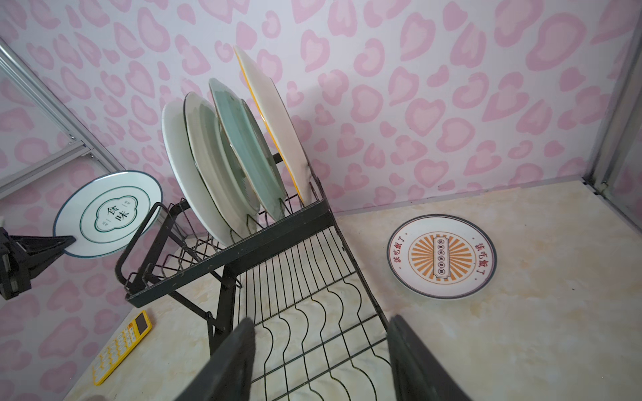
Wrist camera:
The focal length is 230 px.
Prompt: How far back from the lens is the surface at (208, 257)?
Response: Roughly 26.4 cm

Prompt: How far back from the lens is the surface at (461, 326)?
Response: Roughly 33.7 cm

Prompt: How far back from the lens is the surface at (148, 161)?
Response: Roughly 69.2 cm

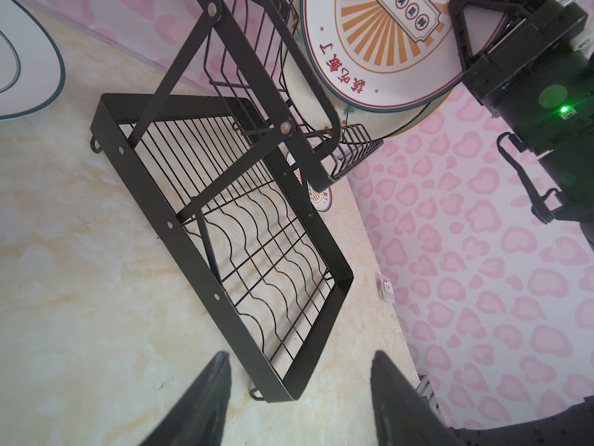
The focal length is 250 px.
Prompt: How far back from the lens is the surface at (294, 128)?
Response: Roughly 18.8 cm

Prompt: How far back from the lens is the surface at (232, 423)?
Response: Roughly 31.1 cm

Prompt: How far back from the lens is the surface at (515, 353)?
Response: Roughly 63.3 cm

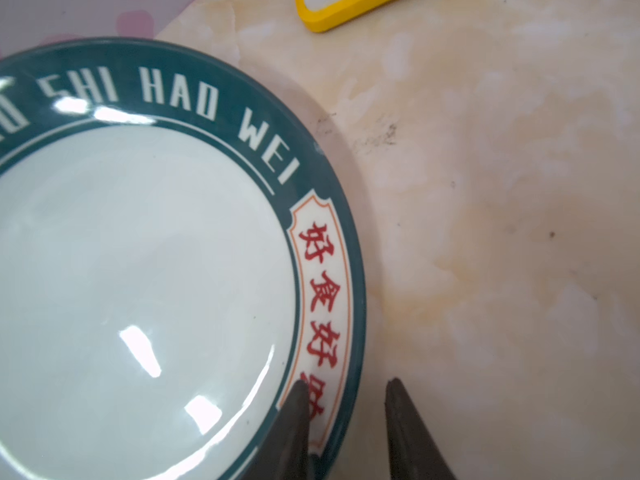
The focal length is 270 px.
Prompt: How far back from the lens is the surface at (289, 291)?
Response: Roughly 11.2 cm

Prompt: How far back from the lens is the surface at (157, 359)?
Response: Roughly 11.7 cm

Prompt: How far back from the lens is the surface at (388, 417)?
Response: Roughly 7.5 cm

